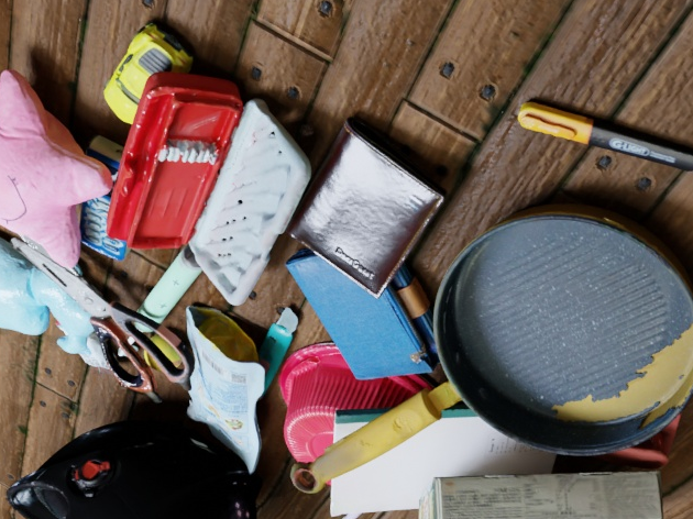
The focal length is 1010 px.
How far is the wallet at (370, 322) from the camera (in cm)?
86.3
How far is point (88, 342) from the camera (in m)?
1.069
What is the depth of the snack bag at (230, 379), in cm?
103.4
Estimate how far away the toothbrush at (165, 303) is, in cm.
99.5
